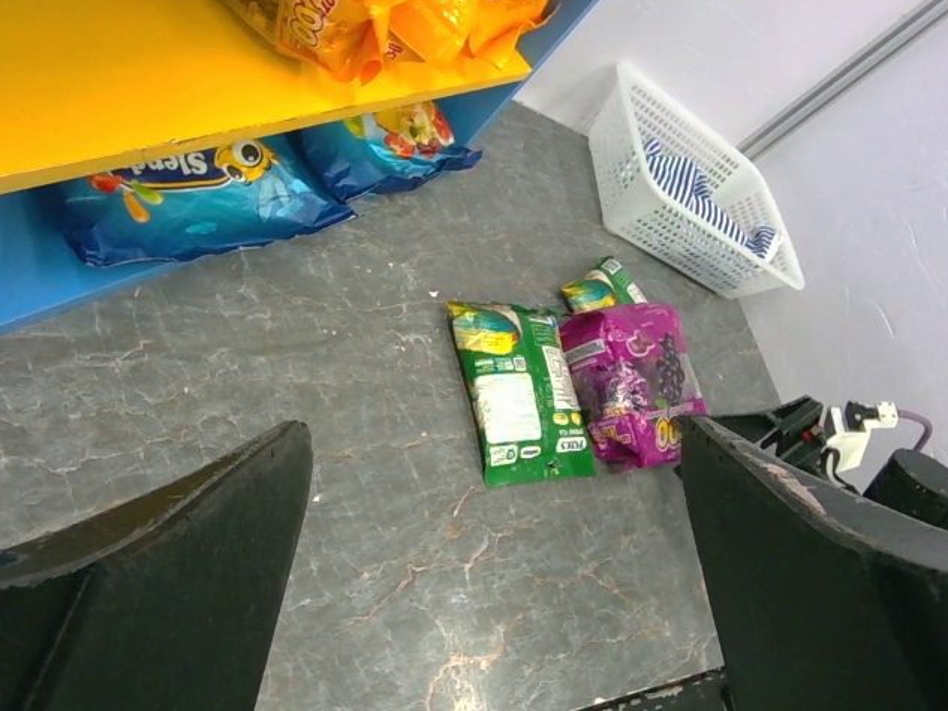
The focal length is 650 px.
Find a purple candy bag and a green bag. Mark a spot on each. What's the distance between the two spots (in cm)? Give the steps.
Purple candy bag: pixel (620, 340), depth: about 60.1 cm
Green bag: pixel (532, 437), depth: about 55.0 cm
Difference across the image: about 11.9 cm
Depth difference = 60.1 - 55.0 = 5.1 cm
Total distance = sqrt(difference across the image^2 + depth difference^2) = sqrt(11.9^2 + 5.1^2) = 12.9 cm
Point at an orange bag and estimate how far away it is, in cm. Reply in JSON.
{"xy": [497, 33], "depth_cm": 50.9}
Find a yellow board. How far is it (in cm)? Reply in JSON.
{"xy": [69, 83], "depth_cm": 28.5}
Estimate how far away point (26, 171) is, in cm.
25.9
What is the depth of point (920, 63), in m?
0.893
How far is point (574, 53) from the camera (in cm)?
83.9
